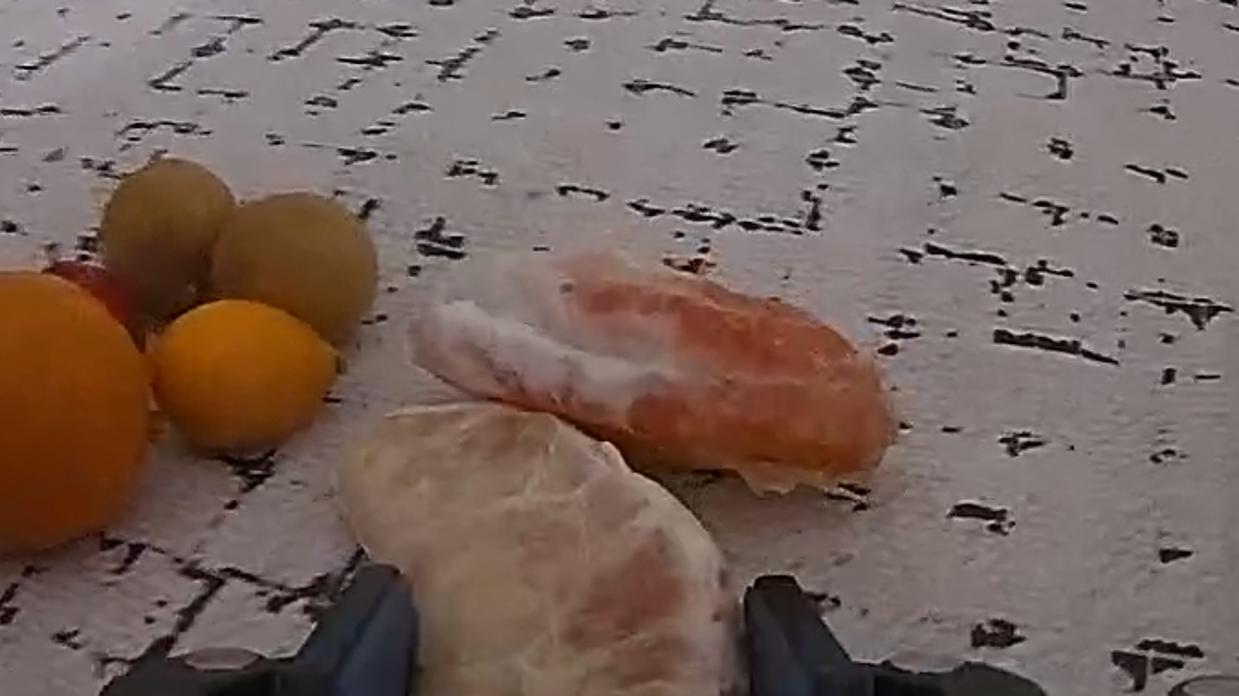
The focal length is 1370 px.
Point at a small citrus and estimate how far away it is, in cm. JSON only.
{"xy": [246, 374], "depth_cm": 20.2}
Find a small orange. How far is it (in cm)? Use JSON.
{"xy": [11, 381], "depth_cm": 17.6}
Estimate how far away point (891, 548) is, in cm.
18.4
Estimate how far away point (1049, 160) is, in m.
0.259
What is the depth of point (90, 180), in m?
0.271
